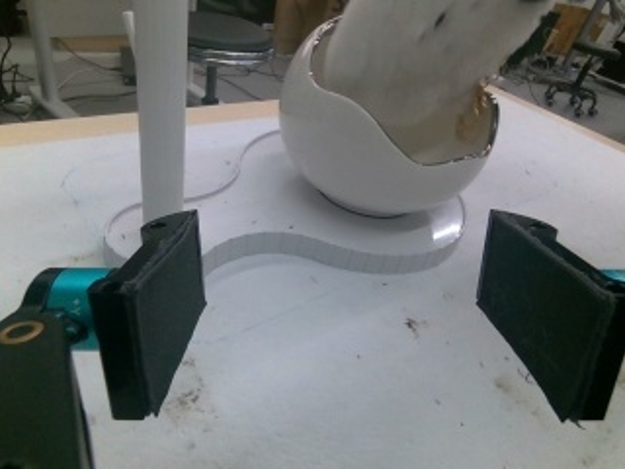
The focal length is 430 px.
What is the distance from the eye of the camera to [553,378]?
0.082 metres

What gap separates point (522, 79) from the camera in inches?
143.20

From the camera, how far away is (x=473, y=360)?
21.8cm

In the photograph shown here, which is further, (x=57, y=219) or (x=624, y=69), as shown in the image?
(x=624, y=69)

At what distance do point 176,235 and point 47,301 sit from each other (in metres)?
0.027

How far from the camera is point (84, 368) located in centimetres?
17.0

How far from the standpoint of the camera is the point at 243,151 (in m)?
0.314

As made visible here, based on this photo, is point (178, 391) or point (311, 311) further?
point (311, 311)

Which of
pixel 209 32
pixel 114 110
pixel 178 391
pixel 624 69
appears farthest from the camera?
pixel 624 69

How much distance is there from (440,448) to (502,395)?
1.93 inches

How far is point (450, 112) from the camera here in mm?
281

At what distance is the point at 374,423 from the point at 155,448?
0.087 metres

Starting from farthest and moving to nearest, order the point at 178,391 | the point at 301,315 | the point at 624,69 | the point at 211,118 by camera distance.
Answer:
the point at 624,69
the point at 211,118
the point at 301,315
the point at 178,391

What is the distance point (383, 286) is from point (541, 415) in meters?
0.099

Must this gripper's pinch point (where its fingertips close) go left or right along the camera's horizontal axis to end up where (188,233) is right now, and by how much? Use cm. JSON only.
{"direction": "left", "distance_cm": 3.5}

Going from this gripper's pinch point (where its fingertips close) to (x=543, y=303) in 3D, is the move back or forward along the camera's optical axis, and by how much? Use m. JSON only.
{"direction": "back", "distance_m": 0.029}

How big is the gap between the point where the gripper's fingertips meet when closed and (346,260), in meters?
0.138

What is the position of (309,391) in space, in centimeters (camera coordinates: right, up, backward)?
(-0.1, -6.8, -18.4)

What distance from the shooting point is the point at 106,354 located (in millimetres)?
71

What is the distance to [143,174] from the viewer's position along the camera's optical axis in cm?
19.8

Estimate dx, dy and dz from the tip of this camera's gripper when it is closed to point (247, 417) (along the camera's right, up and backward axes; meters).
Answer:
(-0.034, -0.066, -0.055)

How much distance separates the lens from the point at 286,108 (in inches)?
9.80

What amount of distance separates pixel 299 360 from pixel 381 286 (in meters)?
0.075

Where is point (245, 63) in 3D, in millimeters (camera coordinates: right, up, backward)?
(-167, 424, -1046)

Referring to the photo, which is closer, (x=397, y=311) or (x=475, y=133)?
(x=397, y=311)

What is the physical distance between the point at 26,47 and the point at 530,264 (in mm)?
2701

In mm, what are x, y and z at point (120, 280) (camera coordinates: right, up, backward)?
(-33, -8, -71)
